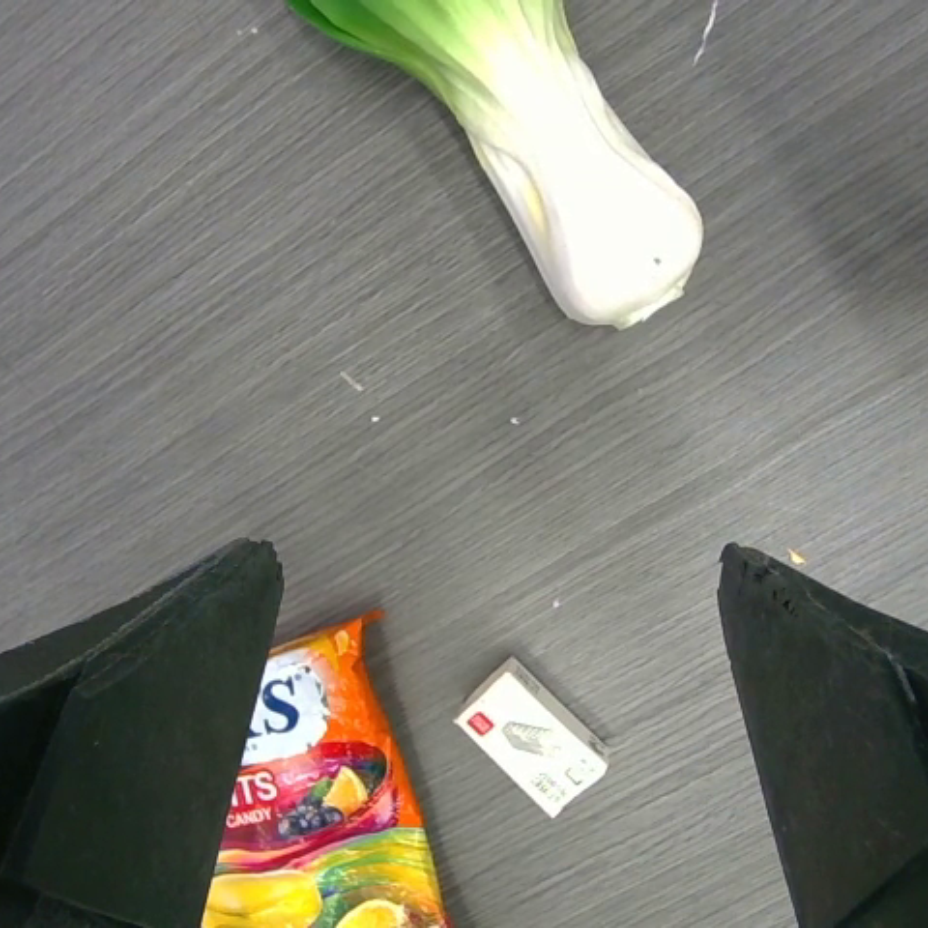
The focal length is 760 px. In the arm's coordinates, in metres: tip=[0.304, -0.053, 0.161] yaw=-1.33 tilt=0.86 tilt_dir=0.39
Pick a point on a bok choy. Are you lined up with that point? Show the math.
Bok choy: at (609, 227)
Going straight down, the gripper lands at: (561, 505)
Offset right in the picture ≈ 0.020 m
Offset up in the picture ≈ 0.089 m
Picture right, in the arm's axes = (cos(yaw), sin(yaw)) = (cos(-1.33), sin(-1.33)) = (0.238, -0.971)
Picture up, in the arm's axes = (-sin(yaw), cos(yaw)) = (0.971, 0.238)
Move = offset right × picture right + offset up × picture up = 0.020 × (0.238, -0.971) + 0.089 × (0.971, 0.238) = (0.091, 0.002) m
Target = tip + move = (0.304, -0.053) + (0.091, 0.002) = (0.395, -0.051) m
Length of the move = √(0.091² + 0.002²) = 0.091 m
Lined up (within 0.02 m)? 0.091 ≥ 0.02, so no
